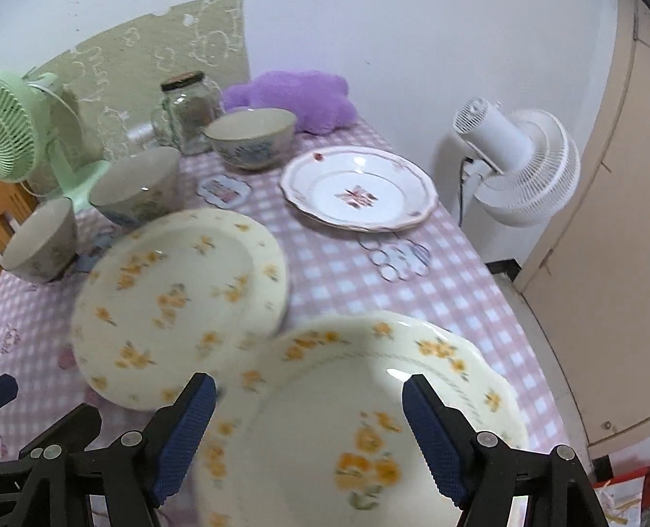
Depth reading at the white fan @ column 519, row 172?
1) 49.4 centimetres 2) 33.2 centimetres 3) 73.6 centimetres
1

Depth reading at the purple cushion @ column 301, row 99?
1) 43.9 centimetres 2) 128.4 centimetres 3) 75.0 centimetres 4) 219.5 centimetres
1

Depth reading at the pink flower @ column 359, row 191?
1) 53.4 centimetres 2) 35.8 centimetres
2

Depth reading at the spot at pixel column 209, row 178?
1) 39.6 centimetres 2) 60.8 centimetres
1

